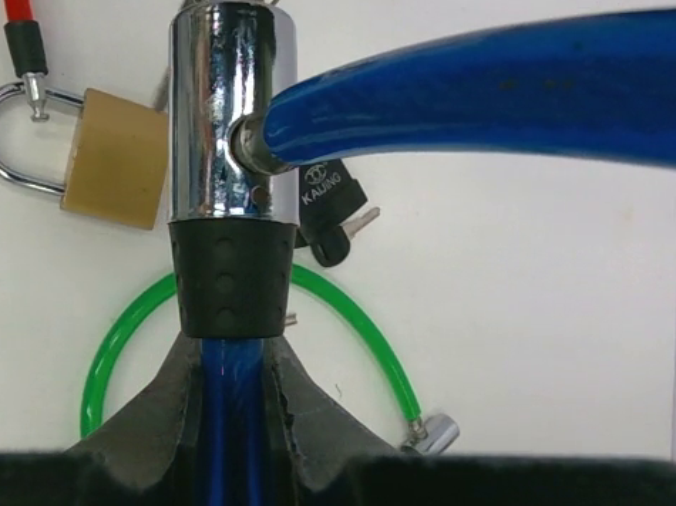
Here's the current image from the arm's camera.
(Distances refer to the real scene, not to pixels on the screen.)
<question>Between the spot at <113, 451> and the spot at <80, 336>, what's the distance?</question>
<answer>~26.5 centimeters</answer>
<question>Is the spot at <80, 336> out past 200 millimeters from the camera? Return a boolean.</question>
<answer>True</answer>
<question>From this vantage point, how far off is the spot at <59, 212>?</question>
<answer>~31.0 centimeters</answer>
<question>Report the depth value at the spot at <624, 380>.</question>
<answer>~59.3 centimeters</answer>
